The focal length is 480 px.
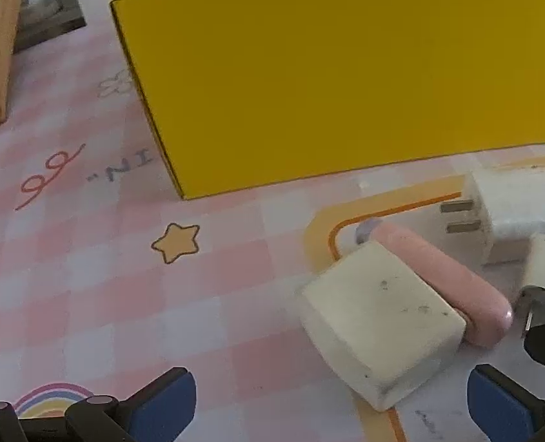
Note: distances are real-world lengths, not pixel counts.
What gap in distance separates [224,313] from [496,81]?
17.4cm

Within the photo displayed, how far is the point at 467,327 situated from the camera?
0.558 ft

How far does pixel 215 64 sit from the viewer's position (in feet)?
0.66

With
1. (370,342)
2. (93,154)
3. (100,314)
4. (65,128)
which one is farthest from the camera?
(65,128)

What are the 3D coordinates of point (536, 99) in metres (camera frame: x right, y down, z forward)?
(0.139, -0.068, 0.225)

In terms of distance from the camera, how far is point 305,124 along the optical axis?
230 millimetres

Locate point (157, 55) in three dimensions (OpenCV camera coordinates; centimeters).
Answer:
(-5.0, -7.1, 19.4)

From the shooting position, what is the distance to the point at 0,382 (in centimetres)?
20.4

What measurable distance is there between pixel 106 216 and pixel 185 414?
0.540 feet

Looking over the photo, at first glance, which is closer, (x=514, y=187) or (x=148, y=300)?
(x=514, y=187)

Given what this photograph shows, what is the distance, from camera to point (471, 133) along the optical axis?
0.24 meters

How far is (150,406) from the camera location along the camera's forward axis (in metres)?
0.11

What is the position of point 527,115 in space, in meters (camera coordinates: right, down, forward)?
(0.138, -0.061, 0.233)

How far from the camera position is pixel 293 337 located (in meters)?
0.20

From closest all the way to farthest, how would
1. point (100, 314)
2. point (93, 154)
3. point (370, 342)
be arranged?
point (370, 342)
point (100, 314)
point (93, 154)

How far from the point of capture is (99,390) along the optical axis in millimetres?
194

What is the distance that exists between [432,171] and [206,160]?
0.12 m

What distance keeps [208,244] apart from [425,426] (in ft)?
0.44

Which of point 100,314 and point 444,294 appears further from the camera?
point 100,314

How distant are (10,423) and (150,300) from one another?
0.467 feet

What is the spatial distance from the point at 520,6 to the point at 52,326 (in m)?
0.27

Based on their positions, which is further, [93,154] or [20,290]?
[93,154]

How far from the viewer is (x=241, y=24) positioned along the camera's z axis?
0.19 m
